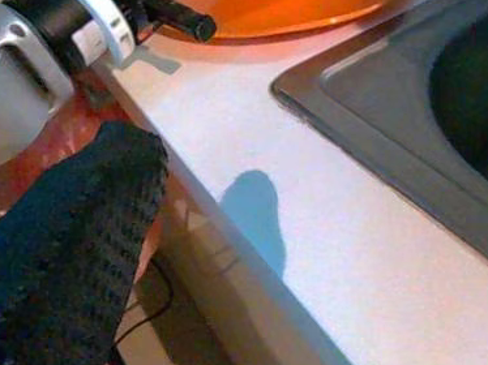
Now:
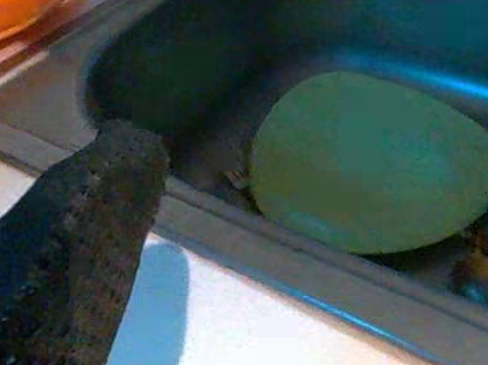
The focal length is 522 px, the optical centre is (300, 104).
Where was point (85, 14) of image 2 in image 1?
[422, 5]
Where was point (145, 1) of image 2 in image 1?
out of view
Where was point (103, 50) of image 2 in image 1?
[444, 49]
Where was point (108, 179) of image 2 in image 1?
on the gripper
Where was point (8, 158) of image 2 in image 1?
[358, 154]
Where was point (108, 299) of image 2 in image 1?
on the gripper
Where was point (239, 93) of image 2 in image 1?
out of view
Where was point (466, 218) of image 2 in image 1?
out of view
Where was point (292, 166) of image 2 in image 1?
out of view
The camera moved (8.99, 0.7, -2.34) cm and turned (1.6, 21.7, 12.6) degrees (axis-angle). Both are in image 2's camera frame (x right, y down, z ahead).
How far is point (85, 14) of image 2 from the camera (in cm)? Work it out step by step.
In image 1: (422, 5)
Lens distortion: small
Corrected for the turn = (422, 5) rotated by (-1.6, -21.7, -12.6) degrees = (200, 19)
Disparity in x = 200 - 85 = 115 px
Pixels from centre = 200 - 300 = -100 px
Depth = (focal length × move right - pixels from centre × move ahead) / disparity = (522 × 8.99 - (-100) × (-2.34)) / 115 = (4692.78 - 234) / 115 = 4458.78 / 115 = 38.8 cm
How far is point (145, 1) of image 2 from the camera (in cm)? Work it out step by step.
In image 1: out of view, so can't triangulate
Depth ≈ 39.6 cm
